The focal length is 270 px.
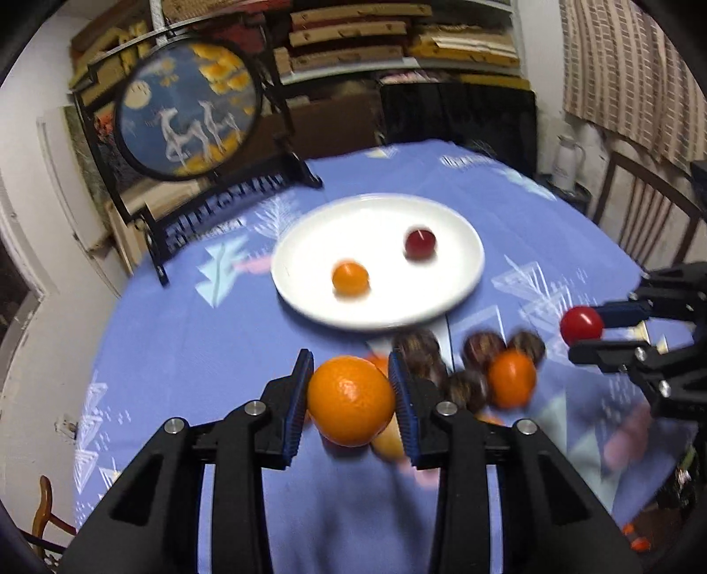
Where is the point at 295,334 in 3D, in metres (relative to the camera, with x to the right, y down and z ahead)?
(-0.057, 0.047, 0.280)

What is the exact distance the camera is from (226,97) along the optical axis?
0.385m

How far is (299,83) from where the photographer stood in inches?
38.63

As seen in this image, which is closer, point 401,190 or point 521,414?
point 521,414

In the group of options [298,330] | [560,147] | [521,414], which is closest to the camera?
[521,414]

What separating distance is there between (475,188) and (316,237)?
0.315 metres

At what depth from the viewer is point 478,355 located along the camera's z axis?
0.685 feet

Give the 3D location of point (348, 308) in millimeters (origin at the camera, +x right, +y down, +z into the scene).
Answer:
(-1, 19, 285)

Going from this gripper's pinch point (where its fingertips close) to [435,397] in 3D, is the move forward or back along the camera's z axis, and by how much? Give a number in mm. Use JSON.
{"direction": "back", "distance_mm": 45}

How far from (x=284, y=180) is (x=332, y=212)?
9.88 inches

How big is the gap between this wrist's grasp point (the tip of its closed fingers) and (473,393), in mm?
110

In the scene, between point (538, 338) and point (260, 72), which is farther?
point (260, 72)

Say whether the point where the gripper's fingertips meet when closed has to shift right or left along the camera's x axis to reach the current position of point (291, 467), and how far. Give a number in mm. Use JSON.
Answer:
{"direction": "left", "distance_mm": 46}

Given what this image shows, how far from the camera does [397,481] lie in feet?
0.528

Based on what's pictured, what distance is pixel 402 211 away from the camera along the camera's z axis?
0.394 meters

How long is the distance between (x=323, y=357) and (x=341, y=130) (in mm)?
1179

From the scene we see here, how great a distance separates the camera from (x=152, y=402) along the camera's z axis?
0.230 meters

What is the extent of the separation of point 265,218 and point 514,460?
1.709ft

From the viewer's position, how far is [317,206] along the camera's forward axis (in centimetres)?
49.3

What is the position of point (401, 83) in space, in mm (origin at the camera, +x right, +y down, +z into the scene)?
(229, -925, 942)

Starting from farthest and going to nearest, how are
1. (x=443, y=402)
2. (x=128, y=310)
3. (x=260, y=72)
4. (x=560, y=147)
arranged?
(x=560, y=147) > (x=260, y=72) > (x=128, y=310) > (x=443, y=402)

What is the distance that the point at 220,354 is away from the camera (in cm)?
27.4

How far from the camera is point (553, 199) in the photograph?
38.6 cm

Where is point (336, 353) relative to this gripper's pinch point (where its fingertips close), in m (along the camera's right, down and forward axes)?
(-0.013, 0.025, 0.126)

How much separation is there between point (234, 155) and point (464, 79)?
4.194 feet

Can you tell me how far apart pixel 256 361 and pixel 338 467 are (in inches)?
5.37

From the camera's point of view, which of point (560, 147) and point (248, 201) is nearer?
point (248, 201)
